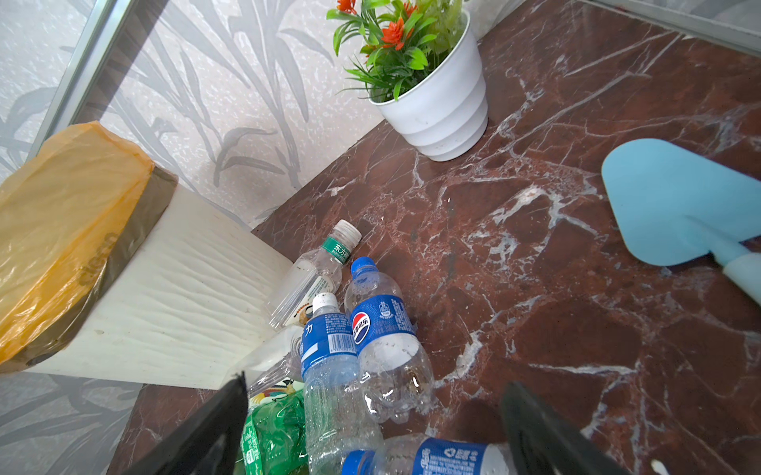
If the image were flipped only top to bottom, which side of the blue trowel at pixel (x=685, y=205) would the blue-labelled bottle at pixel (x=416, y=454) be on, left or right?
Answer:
left
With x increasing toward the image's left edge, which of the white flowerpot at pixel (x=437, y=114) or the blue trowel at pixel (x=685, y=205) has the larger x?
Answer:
the white flowerpot
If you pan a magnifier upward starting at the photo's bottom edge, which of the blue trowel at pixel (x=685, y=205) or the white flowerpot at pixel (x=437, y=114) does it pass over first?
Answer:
the blue trowel
